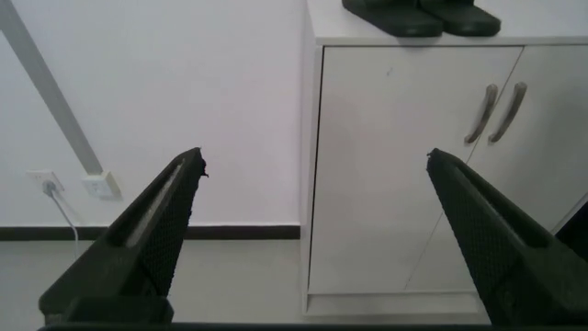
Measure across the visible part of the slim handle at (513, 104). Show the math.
True size ≈ 8.6 cm
Edge pixels: (494, 142), (524, 83)
Size in the image = sqrt((524 - 494)^2 + (142 - 83)^2) = 66 px
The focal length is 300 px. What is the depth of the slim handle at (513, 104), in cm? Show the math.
Depth = focal length * true size / size in the image = 300 * 8.6 / 66 = 39.1 cm
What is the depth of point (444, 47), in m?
0.339
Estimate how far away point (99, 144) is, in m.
0.716
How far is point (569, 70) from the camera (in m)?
0.368
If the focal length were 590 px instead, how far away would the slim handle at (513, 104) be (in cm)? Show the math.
Depth = focal length * true size / size in the image = 590 * 8.6 / 66 = 76.9 cm
